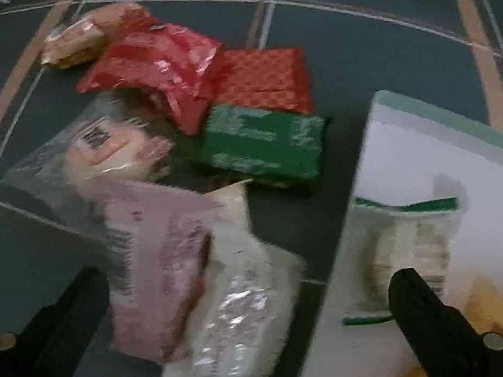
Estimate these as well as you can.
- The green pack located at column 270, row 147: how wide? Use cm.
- 4.2 cm or so.
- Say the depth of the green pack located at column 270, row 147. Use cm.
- Depth: 18.5 cm.
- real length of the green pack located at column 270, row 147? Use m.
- close to 0.068 m
